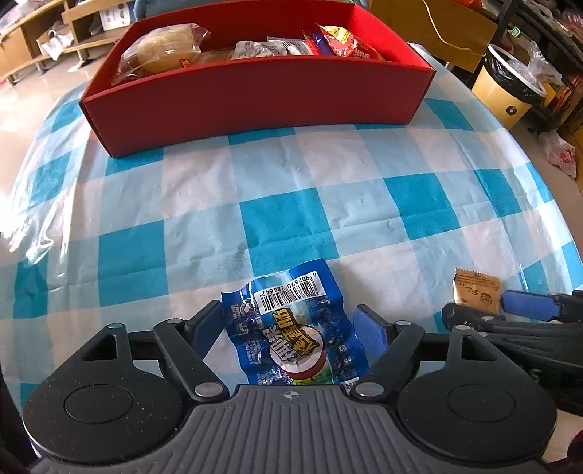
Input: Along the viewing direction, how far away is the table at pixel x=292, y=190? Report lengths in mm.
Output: Approximately 188 millimetres
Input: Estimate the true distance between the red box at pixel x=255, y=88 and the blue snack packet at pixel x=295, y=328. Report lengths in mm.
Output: Approximately 160 millimetres
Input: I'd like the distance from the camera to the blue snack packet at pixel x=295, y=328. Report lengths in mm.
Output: Approximately 135 millimetres
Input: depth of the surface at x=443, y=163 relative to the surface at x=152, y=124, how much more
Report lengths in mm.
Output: Approximately 42 millimetres
